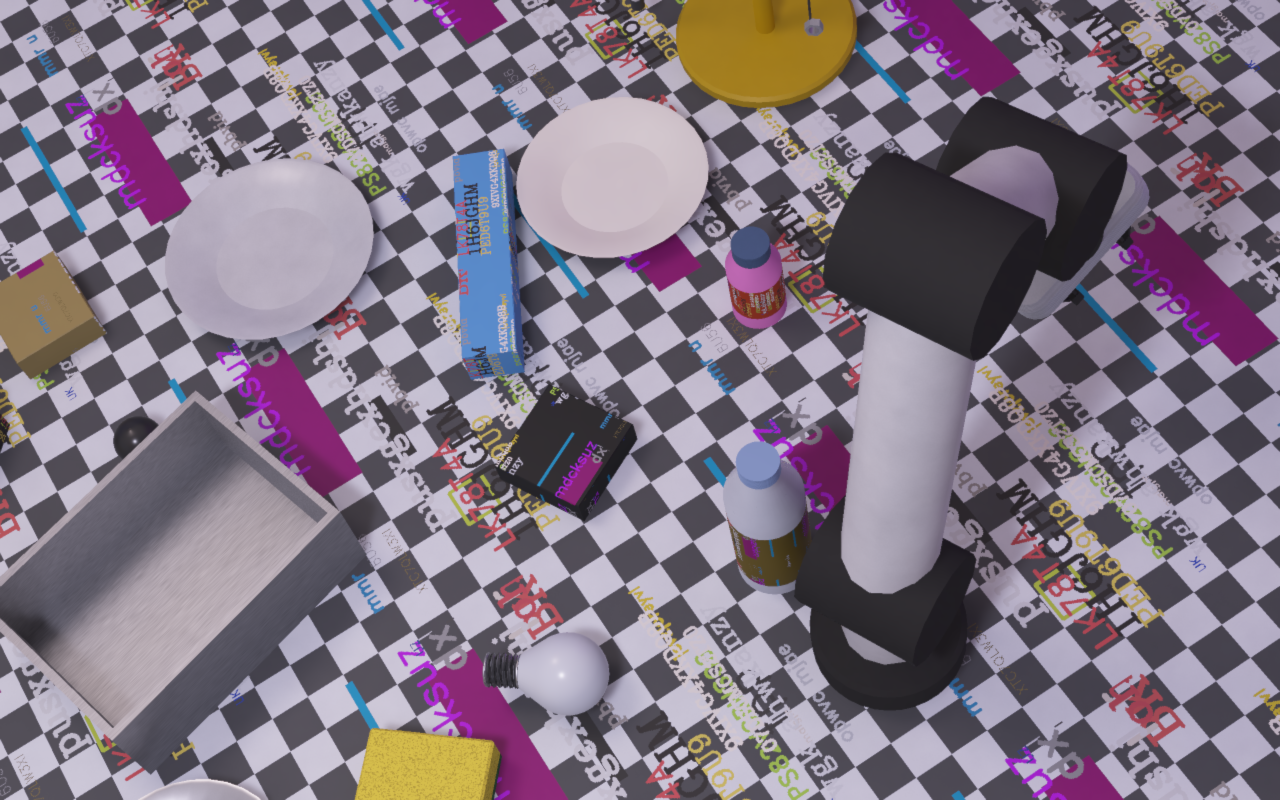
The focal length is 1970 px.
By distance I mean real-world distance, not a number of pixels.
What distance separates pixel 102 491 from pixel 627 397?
408 mm

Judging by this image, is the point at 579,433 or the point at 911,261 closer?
the point at 911,261

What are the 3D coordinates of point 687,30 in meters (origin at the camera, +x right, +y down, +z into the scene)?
(0.041, -0.319, 1.705)

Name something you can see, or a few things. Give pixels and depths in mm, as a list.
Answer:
- box [45, 315]: 1634 mm
- bottle [755, 279]: 1512 mm

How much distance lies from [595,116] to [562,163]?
0.164 ft

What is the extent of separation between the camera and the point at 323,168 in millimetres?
1678

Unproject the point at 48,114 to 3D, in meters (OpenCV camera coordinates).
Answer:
(-0.532, -0.257, 1.775)

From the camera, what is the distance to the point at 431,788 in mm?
1392

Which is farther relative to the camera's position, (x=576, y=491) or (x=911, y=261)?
(x=576, y=491)

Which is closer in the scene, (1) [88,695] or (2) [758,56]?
(1) [88,695]

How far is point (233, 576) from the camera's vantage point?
152.5 centimetres

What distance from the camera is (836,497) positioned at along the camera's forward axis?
4.895 ft

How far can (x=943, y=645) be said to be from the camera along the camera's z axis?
1388mm

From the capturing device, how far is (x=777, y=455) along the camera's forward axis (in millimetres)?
1332

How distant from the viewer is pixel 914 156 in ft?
5.345

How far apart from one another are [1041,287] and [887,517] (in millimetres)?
224

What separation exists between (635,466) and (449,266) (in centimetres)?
25.0

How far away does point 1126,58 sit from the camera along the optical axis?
5.405 feet
